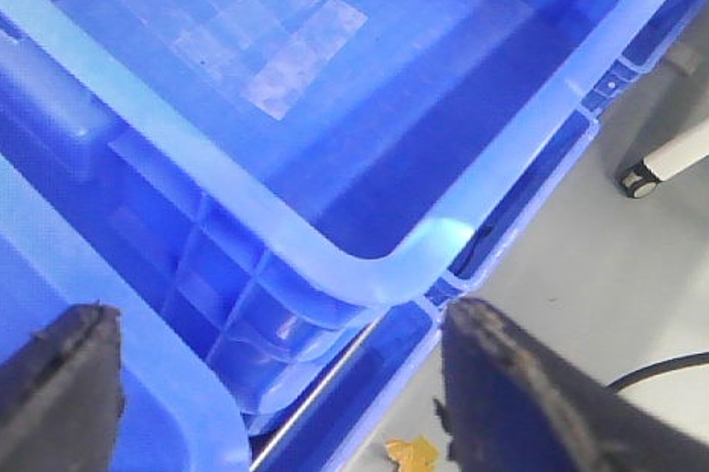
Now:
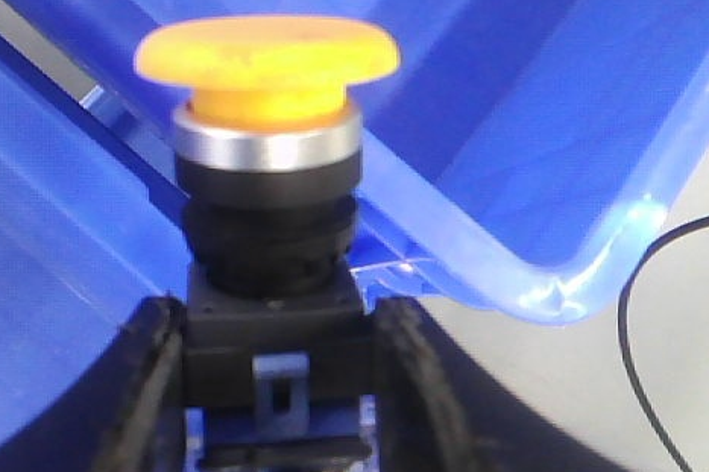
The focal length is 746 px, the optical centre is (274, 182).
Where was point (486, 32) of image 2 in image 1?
[383, 194]
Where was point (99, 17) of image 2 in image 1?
[4, 61]
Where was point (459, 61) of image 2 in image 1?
[358, 214]
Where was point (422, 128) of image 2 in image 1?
hidden
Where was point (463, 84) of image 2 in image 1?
[362, 233]
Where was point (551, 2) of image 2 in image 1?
[440, 175]
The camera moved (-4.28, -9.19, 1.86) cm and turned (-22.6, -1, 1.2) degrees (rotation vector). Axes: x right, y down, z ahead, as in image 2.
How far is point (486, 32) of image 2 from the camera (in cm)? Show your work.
Match in image 1: (383, 194)
Lens distortion: small
Without the rotation = (383, 194) rotated by (22.6, 1, -1.2) degrees = (402, -118)
Parallax in y = -118 - 32 = -150 px
Pixels from centre = -118 - 182 = -300 px
Depth = (focal length * move down - pixels from centre * move ahead) / parallax = (746 * (-9.19) - (-300) * 1.86) / (-150) = (-6855.74 - (-558)) / (-150) = -6297.74 / (-150) = 42.0 cm
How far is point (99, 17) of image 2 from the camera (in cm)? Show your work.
Match in image 1: (4, 61)
Lens distortion: small
Without the rotation = (4, 61) rotated by (22.6, 1, -1.2) degrees = (-29, -272)
Parallax in y = -272 - 17 = -289 px
Pixels from centre = -272 - 182 = -454 px
Depth = (focal length * move down - pixels from centre * move ahead) / parallax = (746 * (-9.19) - (-454) * 1.86) / (-289) = (-6855.74 - (-844.44)) / (-289) = -6011.3 / (-289) = 20.8 cm
